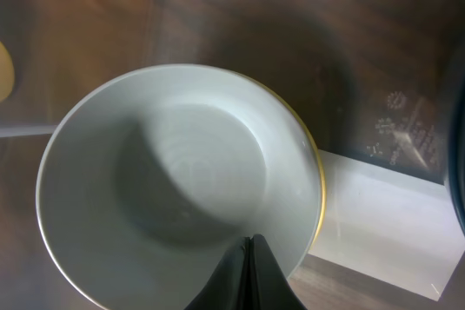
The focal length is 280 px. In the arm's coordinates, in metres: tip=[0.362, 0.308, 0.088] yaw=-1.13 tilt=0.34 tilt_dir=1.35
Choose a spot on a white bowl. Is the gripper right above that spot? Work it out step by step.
White bowl: at (182, 169)
Where the gripper would land: (272, 205)
Offset right in the picture ≈ -0.046 m
Offset up in the picture ≈ 0.016 m
Picture right, in the arm's axes = (cos(yaw), sin(yaw)) = (cos(-1.13), sin(-1.13)) = (0.427, -0.904)
Picture up, in the arm's axes = (-sin(yaw), cos(yaw)) = (0.904, 0.427)
Move = offset right × picture right + offset up × picture up = -0.046 × (0.427, -0.904) + 0.016 × (0.904, 0.427) = (-0.005, 0.048) m
Target = tip + move = (0.362, 0.308) + (-0.005, 0.048) = (0.357, 0.356) m
Distance to move = √((-0.005)² + 0.048²) = 0.048 m
Lined up (within 0.02 m)? 0.048 ≥ 0.02, so no
